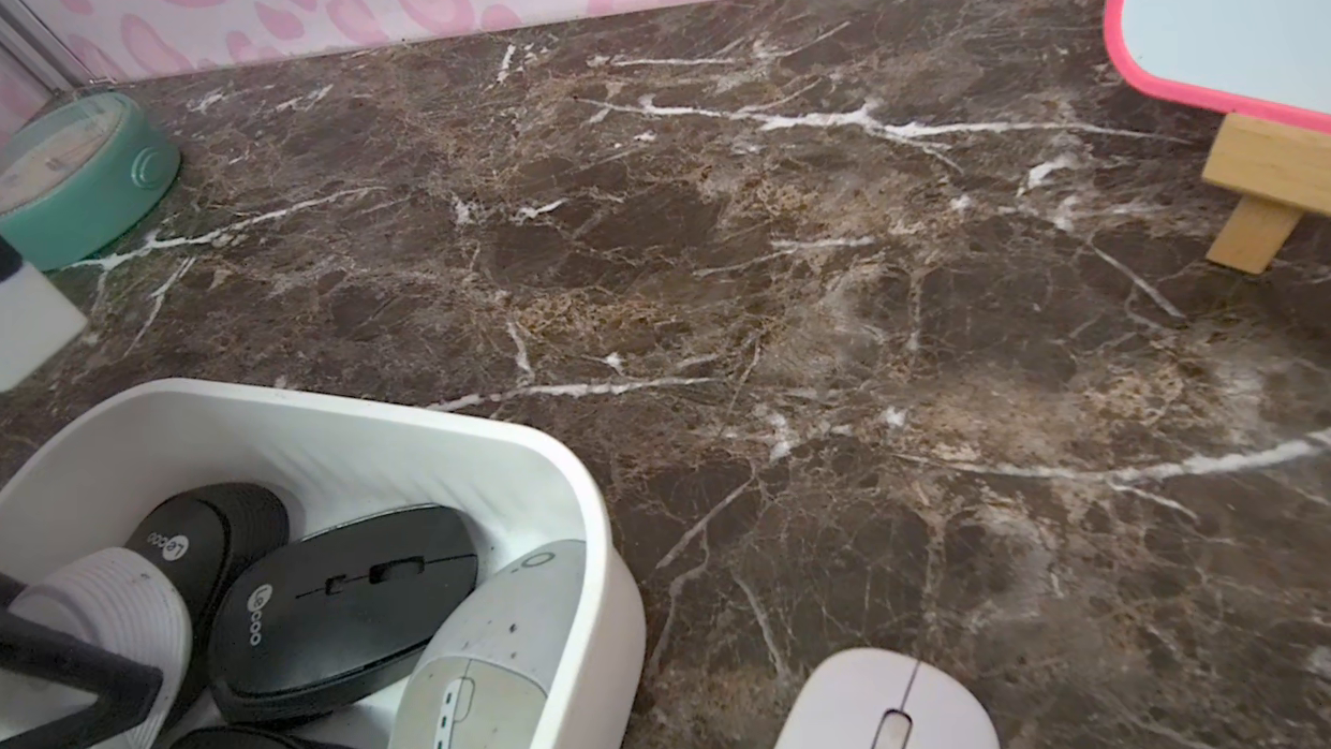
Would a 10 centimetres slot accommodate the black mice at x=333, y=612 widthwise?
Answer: yes
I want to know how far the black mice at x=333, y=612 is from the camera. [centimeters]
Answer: 24.2
